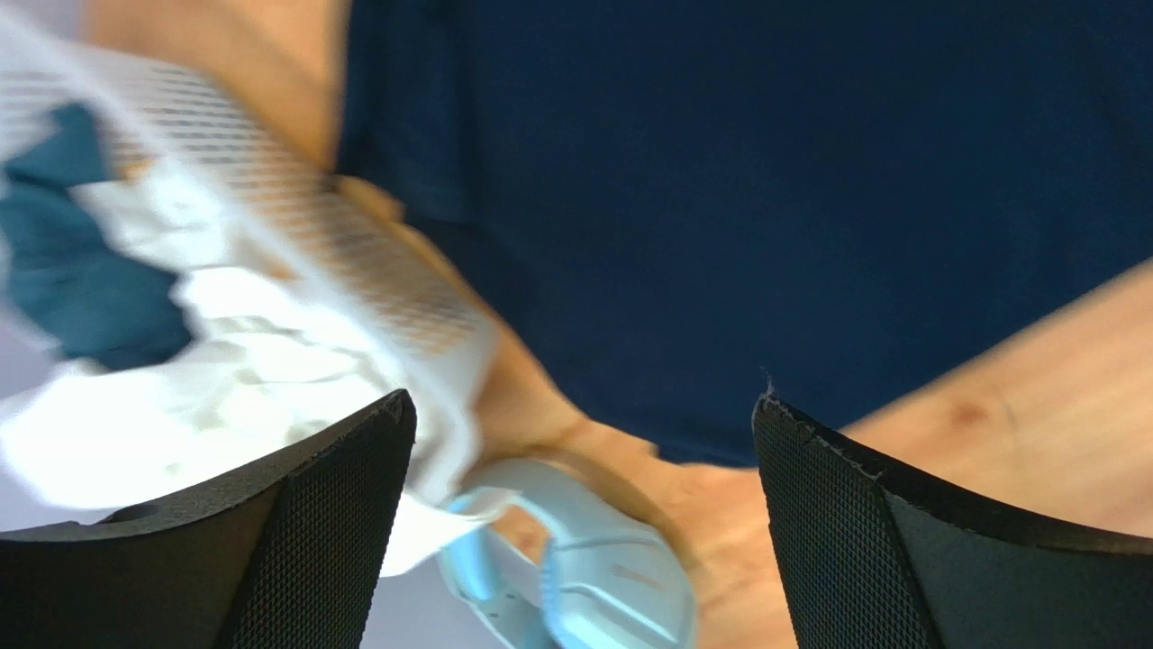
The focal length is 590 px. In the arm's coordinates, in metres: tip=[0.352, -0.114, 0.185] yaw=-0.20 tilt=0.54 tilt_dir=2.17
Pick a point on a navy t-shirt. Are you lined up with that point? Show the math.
Navy t-shirt: at (746, 192)
Going straight down, the gripper lands at: (726, 207)
Gap right in the image ≈ 0.009 m
Gap up in the image ≈ 0.009 m
Image right, in the arm's axes = (cos(yaw), sin(yaw)) = (cos(-0.20), sin(-0.20)) = (0.980, -0.199)
Image up, in the arm's axes = (-sin(yaw), cos(yaw)) = (0.199, 0.980)
Move = gap right · image right + gap up · image up = 0.009 · (0.980, -0.199) + 0.009 · (0.199, 0.980) = (0.011, 0.007) m
New position = tip + move = (0.352, -0.114) + (0.011, 0.007) = (0.363, -0.107) m
Distance to move = √(0.011² + 0.007²) = 0.013 m
Lined up (within 0.02 m)? 0.013 < 0.02, so yes
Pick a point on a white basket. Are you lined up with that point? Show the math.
White basket: at (174, 123)
Going straight down, the gripper lands at: (726, 207)
Gap right in the image ≈ -0.281 m
Gap up in the image ≈ 0.033 m
Image right, in the arm's axes = (cos(yaw), sin(yaw)) = (cos(-0.20), sin(-0.20)) = (0.980, -0.199)
Image up, in the arm's axes = (-sin(yaw), cos(yaw)) = (0.199, 0.980)
Move = gap right · image right + gap up · image up = -0.281 · (0.980, -0.199) + 0.033 · (0.199, 0.980) = (-0.269, 0.088) m
New position = tip + move = (0.352, -0.114) + (-0.269, 0.088) = (0.083, -0.026) m
Distance to move = √((-0.269)² + 0.088²) = 0.283 m
Lined up (within 0.02 m)? 0.283 ≥ 0.02, so no
